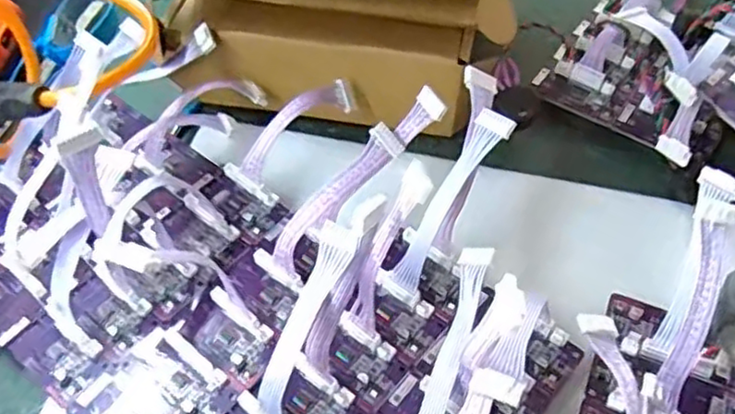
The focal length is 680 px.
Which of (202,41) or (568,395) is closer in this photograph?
(568,395)

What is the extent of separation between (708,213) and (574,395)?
114 millimetres

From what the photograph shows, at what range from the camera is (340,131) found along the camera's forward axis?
504 millimetres

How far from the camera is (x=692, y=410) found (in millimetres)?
337

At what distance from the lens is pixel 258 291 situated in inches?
15.17

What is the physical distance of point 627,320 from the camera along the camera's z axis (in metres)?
0.364

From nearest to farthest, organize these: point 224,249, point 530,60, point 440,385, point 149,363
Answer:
1. point 440,385
2. point 149,363
3. point 224,249
4. point 530,60

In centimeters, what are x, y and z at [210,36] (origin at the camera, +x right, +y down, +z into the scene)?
(-10.3, -11.2, 44.4)

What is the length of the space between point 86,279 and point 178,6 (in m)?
0.205

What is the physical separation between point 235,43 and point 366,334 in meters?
0.224

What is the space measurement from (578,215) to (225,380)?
0.757ft

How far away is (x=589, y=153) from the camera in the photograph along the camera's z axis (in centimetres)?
46.4

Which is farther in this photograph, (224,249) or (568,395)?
(224,249)

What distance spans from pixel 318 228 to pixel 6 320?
0.182 metres

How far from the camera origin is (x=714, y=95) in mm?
438

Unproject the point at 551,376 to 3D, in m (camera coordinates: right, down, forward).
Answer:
(0.095, 0.087, 0.348)

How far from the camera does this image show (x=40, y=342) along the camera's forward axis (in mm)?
370

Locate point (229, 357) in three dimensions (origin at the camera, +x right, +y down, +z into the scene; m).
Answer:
(-0.074, 0.080, 0.361)

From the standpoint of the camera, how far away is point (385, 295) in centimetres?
37.8

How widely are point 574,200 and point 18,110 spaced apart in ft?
1.099

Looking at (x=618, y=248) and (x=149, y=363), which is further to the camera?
(x=618, y=248)

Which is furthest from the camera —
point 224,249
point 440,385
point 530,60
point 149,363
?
point 530,60

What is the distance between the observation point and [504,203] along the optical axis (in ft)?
1.366
